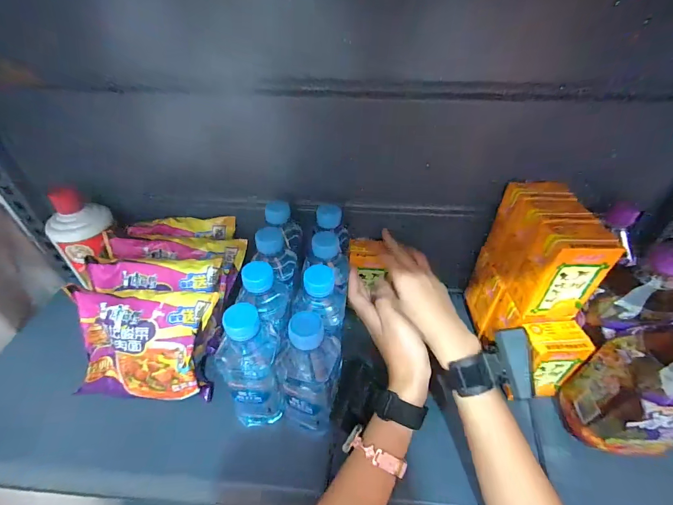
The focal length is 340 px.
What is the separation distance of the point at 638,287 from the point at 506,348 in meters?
0.158

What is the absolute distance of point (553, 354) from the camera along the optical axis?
14.51 inches

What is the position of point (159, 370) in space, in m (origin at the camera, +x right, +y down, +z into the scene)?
(-0.209, 0.139, 0.397)

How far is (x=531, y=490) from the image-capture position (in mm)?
307

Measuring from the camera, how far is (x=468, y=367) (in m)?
0.337

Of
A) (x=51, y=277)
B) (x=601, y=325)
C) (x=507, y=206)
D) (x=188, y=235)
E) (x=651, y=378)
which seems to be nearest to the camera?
(x=651, y=378)

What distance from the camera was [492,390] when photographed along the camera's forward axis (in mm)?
340

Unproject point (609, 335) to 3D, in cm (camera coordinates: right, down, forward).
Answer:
(29.9, 9.1, 36.7)

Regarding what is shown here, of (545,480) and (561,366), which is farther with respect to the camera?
(561,366)

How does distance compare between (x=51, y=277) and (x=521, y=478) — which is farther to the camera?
(x=51, y=277)

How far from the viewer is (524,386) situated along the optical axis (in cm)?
33.2

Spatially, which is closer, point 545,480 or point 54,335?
point 545,480

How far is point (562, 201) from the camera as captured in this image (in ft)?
1.281

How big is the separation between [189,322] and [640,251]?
59.2 cm

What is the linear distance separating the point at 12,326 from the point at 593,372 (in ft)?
2.711

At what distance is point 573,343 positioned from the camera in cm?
36.9

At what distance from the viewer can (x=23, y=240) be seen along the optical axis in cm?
54.7

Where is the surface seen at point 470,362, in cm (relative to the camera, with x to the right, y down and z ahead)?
(13.6, 11.2, 34.0)

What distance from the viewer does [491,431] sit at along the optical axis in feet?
1.079

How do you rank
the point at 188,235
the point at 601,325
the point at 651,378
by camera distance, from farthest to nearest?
the point at 188,235 > the point at 601,325 > the point at 651,378

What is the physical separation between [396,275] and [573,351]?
209 millimetres

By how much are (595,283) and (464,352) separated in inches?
6.29

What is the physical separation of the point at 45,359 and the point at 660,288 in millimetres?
778
